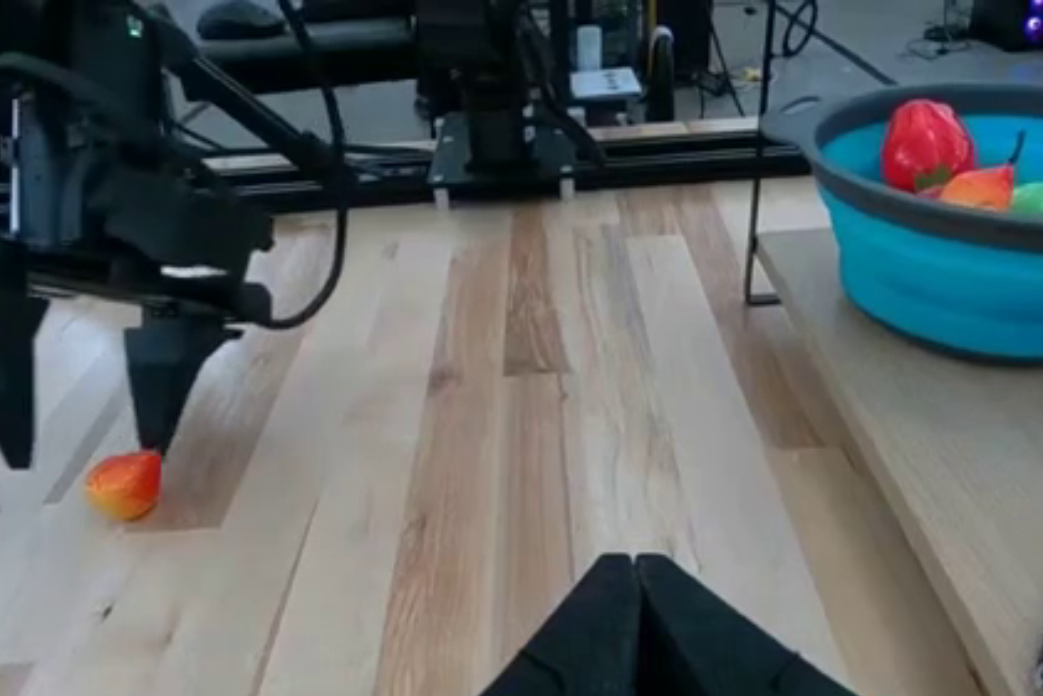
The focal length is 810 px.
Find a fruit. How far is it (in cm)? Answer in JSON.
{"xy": [125, 479], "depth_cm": 37.7}
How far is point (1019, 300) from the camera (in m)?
0.322
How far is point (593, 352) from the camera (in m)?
0.482
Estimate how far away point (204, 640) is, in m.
0.325
